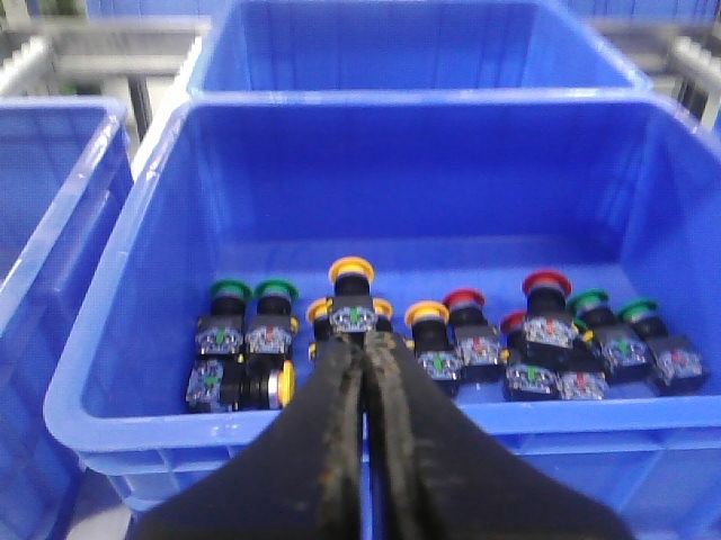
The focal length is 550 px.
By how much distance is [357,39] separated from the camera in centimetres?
76.0

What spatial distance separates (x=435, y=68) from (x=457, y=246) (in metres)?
0.333

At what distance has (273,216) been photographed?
547 millimetres

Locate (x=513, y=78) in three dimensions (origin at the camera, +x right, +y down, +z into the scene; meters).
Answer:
(0.219, -0.240, 0.800)

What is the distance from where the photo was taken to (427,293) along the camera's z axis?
52.4cm

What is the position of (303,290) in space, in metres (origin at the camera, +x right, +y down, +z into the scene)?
(-0.054, 0.043, 0.520)

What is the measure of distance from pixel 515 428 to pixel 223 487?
20.1 cm

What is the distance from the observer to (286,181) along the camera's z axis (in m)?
0.521

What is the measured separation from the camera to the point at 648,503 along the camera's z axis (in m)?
0.315

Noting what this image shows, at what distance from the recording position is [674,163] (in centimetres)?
46.3

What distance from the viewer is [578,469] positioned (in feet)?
0.919

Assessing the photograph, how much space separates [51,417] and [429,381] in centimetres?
20.5

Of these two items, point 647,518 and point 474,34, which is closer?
point 647,518

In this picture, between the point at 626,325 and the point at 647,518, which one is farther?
the point at 626,325

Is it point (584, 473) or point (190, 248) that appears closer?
point (584, 473)

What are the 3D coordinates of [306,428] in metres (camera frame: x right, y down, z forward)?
(-0.008, 0.028, 0.084)

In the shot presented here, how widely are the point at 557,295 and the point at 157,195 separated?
311 mm

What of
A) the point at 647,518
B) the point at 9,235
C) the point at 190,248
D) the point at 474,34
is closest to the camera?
the point at 647,518

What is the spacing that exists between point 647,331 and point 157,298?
0.378 m

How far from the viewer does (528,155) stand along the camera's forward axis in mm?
517

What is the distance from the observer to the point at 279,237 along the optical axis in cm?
56.6

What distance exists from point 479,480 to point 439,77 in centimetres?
78.4

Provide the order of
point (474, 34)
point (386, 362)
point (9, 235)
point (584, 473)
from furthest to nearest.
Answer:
point (474, 34)
point (9, 235)
point (584, 473)
point (386, 362)
